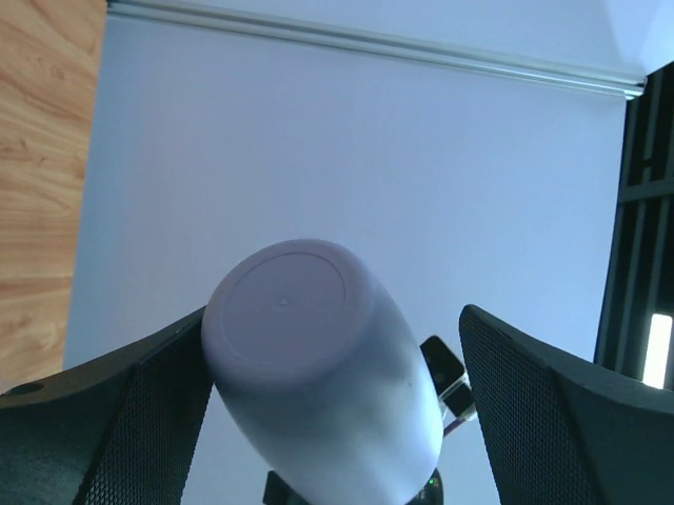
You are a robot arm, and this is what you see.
Operator: what is distance of pixel (x=94, y=432) to the camera
Answer in metres. Number only.
Robot: 0.071
Operator: Give me the direct distance from pixel (x=91, y=137) to pixel (x=637, y=186). Answer in metres. Number only.
Robot: 2.047
Operator: Which is at less depth: pixel (x=409, y=139) or pixel (x=637, y=186)?
Robot: pixel (x=409, y=139)
Operator: Which is nearer in depth, pixel (x=523, y=437) or pixel (x=142, y=129)?
Robot: pixel (x=523, y=437)
Operator: Work out how far pixel (x=200, y=177) is from the camera's viewpoint. Answer in metres. Number only.
Robot: 0.720
Operator: Tell me how far into the scene pixel (x=91, y=137) sits, measured from the camera. Answer in metres. Number only.
Robot: 0.705
Operator: How much distance lies between pixel (x=94, y=432) and pixel (x=142, y=129), point to point? Answer in metres. Number only.
Robot: 0.755
